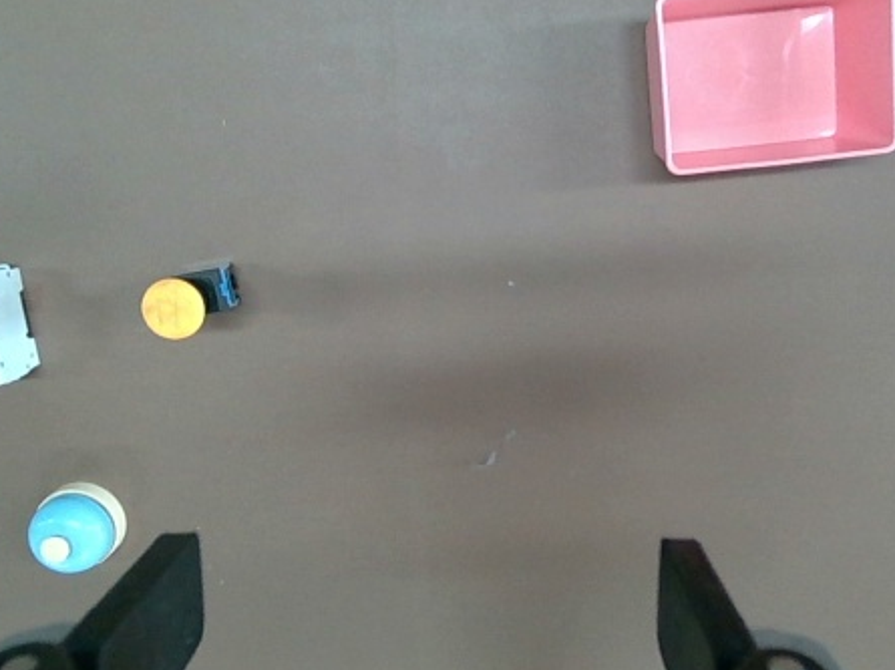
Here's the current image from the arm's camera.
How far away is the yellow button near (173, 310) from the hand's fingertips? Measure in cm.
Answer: 37.5 cm
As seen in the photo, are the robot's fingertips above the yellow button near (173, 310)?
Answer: no
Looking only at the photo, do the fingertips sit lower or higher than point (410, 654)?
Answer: higher
